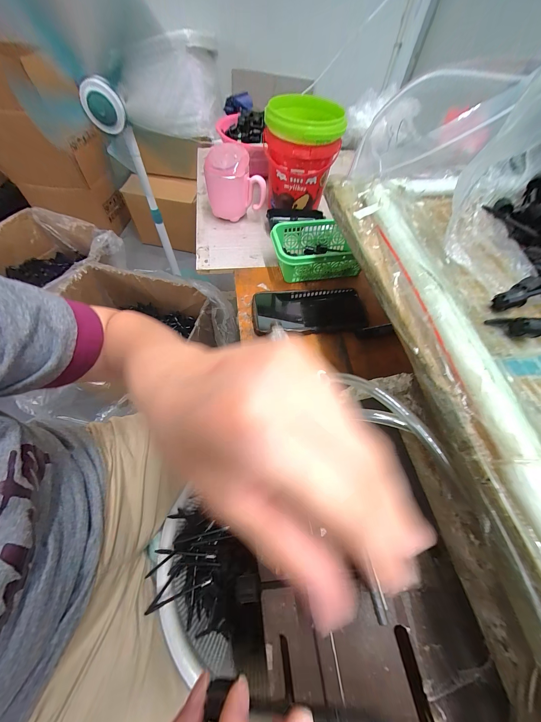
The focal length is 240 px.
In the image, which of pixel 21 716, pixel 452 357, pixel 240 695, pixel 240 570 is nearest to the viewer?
pixel 240 695

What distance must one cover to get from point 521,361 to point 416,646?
0.207 m

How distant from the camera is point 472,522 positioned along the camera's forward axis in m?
0.191

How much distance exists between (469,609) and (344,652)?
0.090m

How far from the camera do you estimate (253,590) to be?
0.171 meters

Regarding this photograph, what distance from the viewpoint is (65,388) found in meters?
0.571

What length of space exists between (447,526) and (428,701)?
0.101 meters

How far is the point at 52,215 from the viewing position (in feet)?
3.065

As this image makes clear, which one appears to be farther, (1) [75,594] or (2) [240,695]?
(1) [75,594]

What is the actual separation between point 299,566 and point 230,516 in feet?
0.101

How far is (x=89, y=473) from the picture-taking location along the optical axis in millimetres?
308

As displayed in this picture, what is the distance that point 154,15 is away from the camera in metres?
0.551

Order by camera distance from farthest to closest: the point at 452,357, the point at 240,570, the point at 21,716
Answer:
the point at 240,570 → the point at 21,716 → the point at 452,357

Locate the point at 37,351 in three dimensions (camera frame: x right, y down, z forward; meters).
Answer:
(-0.179, -0.007, 0.185)

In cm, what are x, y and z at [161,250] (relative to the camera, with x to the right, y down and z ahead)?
(-69.2, -70.4, 153.2)

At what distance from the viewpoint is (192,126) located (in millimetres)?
1177

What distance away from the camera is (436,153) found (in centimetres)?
31.6

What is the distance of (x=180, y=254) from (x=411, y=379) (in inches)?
62.70

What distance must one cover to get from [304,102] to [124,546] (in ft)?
2.392

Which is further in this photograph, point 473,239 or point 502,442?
point 473,239

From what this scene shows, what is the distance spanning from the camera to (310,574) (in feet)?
0.287

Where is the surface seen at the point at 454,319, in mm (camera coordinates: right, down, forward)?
(128, -29, 166)

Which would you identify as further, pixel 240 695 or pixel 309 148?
pixel 309 148
